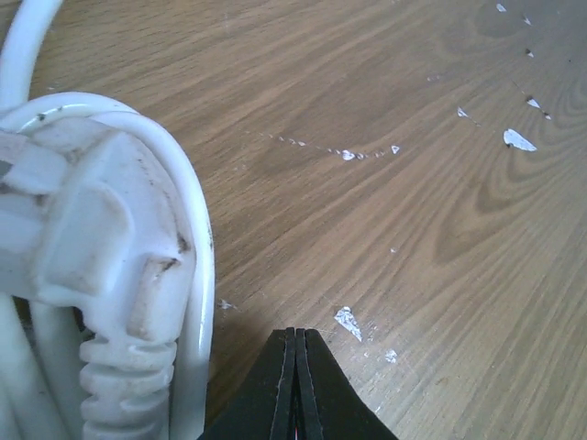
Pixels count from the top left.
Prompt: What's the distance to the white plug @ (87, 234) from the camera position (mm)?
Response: About 69 mm.

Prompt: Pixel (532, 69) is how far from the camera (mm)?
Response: About 205 mm from the camera.

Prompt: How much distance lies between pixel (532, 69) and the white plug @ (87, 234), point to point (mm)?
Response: I'd say 242 mm.

